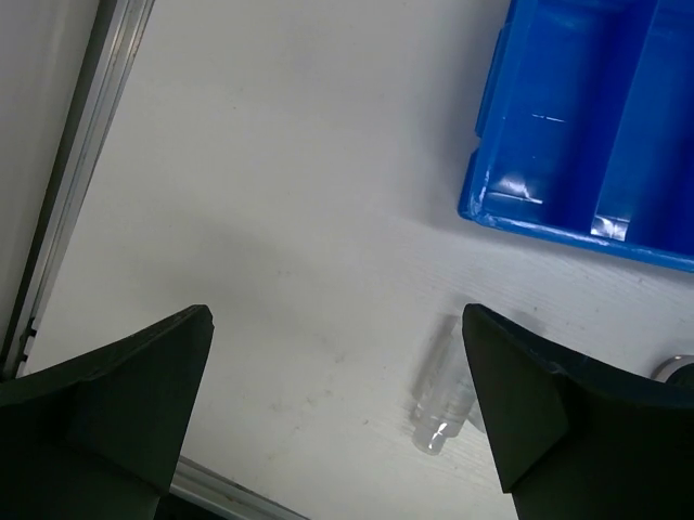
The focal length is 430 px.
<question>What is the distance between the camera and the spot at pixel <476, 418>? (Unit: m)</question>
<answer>0.381</answer>
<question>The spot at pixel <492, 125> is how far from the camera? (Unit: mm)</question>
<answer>275</answer>
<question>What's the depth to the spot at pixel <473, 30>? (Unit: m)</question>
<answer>0.347</answer>
